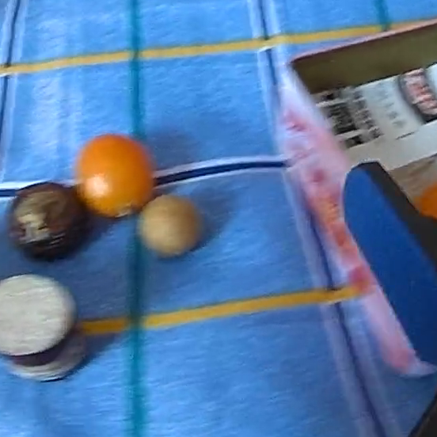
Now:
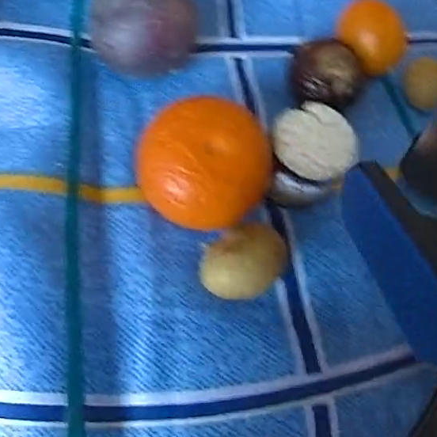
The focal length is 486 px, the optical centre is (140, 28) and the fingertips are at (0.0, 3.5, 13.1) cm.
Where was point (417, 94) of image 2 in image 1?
[154, 237]
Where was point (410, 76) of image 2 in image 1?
[149, 217]
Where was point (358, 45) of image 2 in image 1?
[85, 188]
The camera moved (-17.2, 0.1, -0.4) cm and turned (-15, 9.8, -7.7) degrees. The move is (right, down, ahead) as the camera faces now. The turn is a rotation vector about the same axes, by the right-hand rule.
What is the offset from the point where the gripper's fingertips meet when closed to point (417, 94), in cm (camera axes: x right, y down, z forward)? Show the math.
Same point in image 1: (154, 237)
Lens distortion: too large to triangulate
Depth ≈ 20.4 cm
Right of the camera ≈ 13.3 cm
Down from the camera ≈ 3.2 cm
From the fingertips = (right, down, depth) - fingertips = (13.3, 3.2, 20.4) - (0.0, 3.5, 13.1) = (13.3, -0.3, 7.3) cm
Between the fingers? no
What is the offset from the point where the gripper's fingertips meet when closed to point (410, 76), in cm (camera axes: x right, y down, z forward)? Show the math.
Same point in image 1: (149, 217)
Lens distortion: too large to triangulate
Depth ≈ 20.9 cm
Right of the camera ≈ 13.1 cm
Down from the camera ≈ 2.3 cm
From the fingertips = (right, down, depth) - fingertips = (13.1, 2.3, 20.9) - (0.0, 3.5, 13.1) = (13.1, -1.2, 7.8) cm
Between the fingers? no
